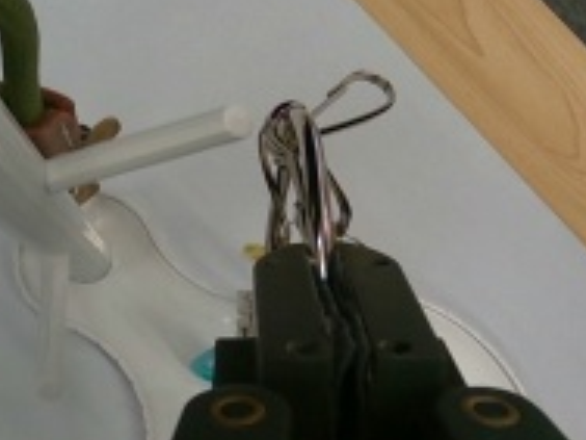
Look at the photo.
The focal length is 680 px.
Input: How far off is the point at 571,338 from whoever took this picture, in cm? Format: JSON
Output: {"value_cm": 30.7}
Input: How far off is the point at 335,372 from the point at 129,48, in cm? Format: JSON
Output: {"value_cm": 25.4}
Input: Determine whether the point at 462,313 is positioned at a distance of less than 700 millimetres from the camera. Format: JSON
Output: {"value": true}
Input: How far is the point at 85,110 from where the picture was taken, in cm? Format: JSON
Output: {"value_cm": 29.7}
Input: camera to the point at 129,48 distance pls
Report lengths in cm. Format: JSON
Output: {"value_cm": 30.5}
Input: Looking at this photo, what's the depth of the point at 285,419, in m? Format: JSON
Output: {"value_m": 0.071}
